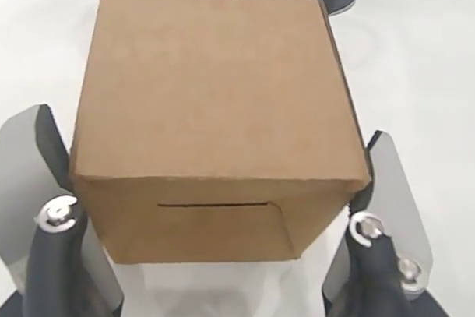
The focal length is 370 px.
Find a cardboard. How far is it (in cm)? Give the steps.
Position in the image: (217, 138)
Opposite edges: (79, 105), (362, 145)
Span in the image = sqrt((362 - 79)^2 + (145 - 105)^2) = 286 px
Actual span: about 8.0 cm
Distance from the camera = focal length * actual span / span in the image = 370 * 8.0 / 286 = 10.3 cm
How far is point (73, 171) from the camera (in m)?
0.09
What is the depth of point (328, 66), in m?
0.12
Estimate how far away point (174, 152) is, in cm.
9.6
